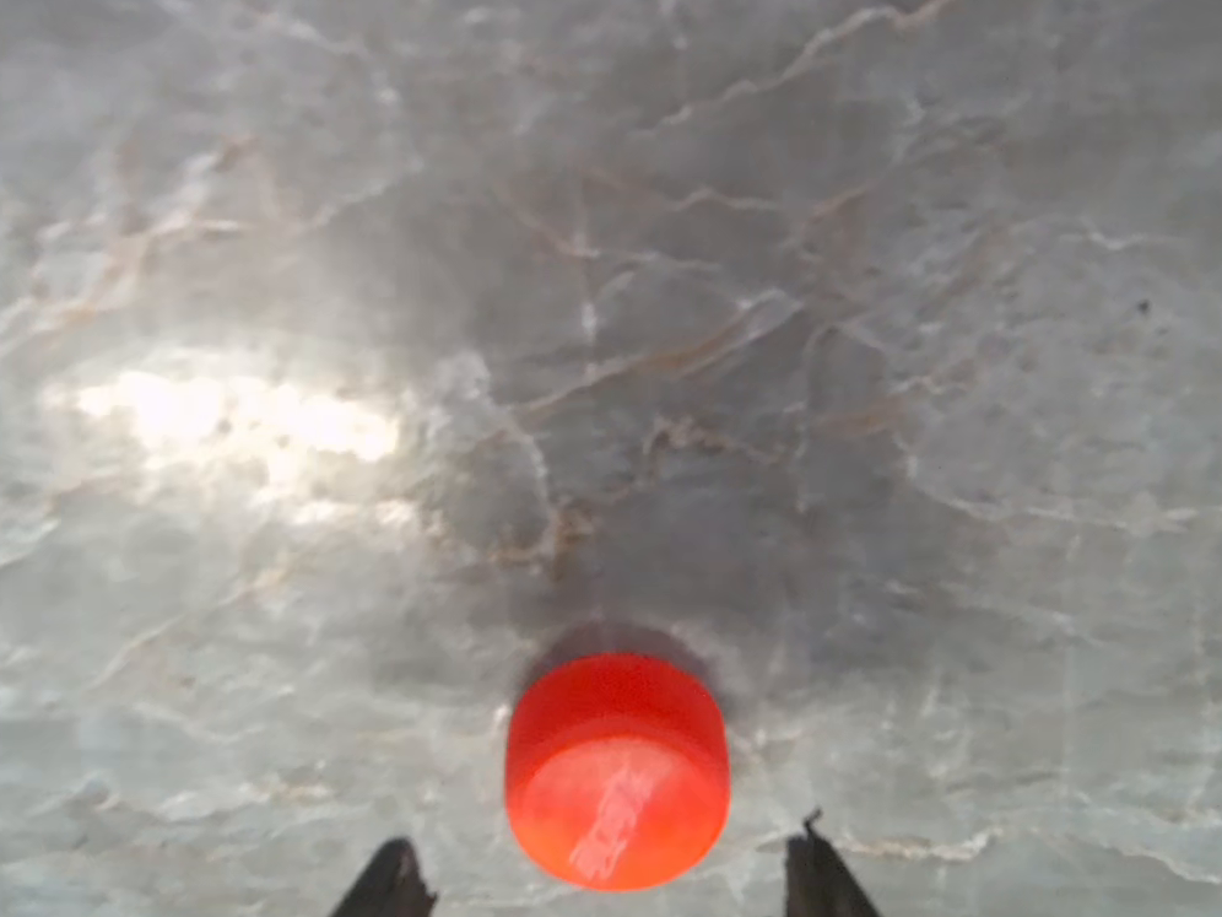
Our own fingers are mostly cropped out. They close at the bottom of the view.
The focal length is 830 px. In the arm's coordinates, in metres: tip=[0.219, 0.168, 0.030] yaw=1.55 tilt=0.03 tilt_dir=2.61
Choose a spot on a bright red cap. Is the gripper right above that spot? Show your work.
Bright red cap: at (616, 772)
Going straight down, the gripper lands at: (602, 832)
Gap right in the image ≈ 0.002 m
Gap up in the image ≈ 0.009 m
Image right, in the arm's axes = (cos(yaw), sin(yaw)) = (cos(1.55), sin(1.55)) = (0.021, 1.000)
Image up, in the arm's axes = (-sin(yaw), cos(yaw)) = (-1.000, 0.021)
Move = gap right × image right + gap up × image up = 0.002 × (0.021, 1.000) + 0.009 × (-1.000, 0.021) = (-0.009, 0.002) m
Target = tip + move = (0.219, 0.168) + (-0.009, 0.002) = (0.210, 0.170) m
Length of the move = √((-0.009)² + 0.002²) = 0.009 m
Lined up (within 0.02 m)? 0.009 < 0.02, so yes
